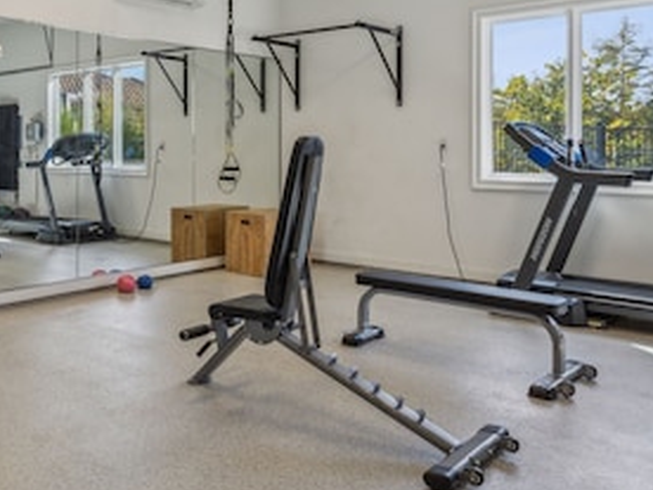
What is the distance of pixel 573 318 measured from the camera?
205 inches

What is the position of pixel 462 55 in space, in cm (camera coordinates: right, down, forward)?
(117, -171, 643)

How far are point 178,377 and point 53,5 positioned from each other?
123 inches

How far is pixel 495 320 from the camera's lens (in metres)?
5.36

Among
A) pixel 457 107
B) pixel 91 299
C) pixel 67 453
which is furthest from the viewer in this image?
pixel 457 107

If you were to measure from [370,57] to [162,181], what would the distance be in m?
2.38

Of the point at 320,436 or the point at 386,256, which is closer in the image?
the point at 320,436

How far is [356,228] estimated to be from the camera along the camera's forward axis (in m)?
7.17

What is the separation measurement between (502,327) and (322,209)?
2.67 metres

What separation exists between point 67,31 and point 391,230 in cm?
357

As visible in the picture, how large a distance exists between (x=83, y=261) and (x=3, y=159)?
111cm

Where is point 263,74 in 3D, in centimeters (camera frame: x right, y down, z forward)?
(-68, -183, 729)

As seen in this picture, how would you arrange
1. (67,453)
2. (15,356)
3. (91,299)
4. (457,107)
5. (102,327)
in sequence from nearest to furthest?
(67,453) < (15,356) < (102,327) < (91,299) < (457,107)

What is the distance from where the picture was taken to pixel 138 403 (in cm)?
325

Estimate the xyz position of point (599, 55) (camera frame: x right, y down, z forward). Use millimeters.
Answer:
(2121, -1555, 6048)

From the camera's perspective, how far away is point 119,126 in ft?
19.8

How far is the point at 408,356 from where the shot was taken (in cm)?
434

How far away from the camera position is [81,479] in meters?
2.50

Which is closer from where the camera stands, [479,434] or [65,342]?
[479,434]

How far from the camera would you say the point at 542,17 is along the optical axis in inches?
244

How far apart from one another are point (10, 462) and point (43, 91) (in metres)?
3.47

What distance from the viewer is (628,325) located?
17.8 feet

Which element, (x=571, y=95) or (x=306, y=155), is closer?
(x=306, y=155)
